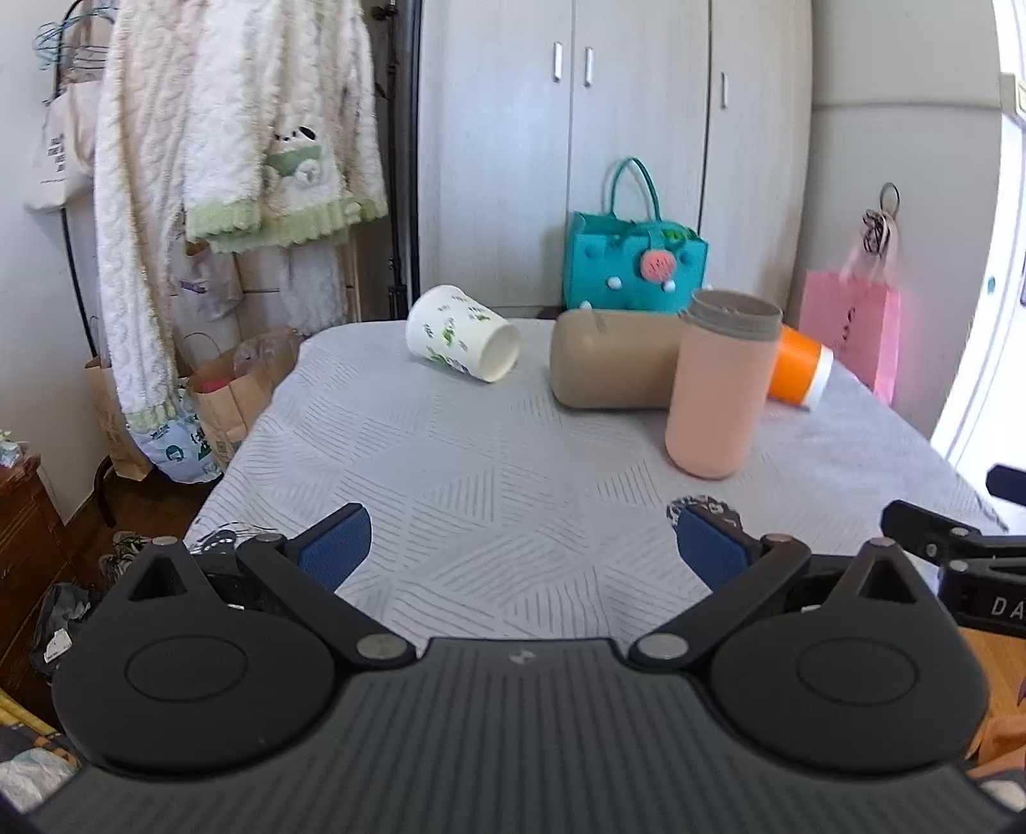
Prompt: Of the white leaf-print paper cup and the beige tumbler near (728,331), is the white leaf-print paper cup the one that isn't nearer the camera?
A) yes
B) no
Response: A

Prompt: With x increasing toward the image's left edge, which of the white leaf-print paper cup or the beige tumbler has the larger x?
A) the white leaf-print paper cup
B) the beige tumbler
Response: A

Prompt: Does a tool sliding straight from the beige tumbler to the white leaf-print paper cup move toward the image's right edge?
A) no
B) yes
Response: A

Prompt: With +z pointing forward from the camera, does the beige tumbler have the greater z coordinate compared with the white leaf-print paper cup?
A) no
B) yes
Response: A

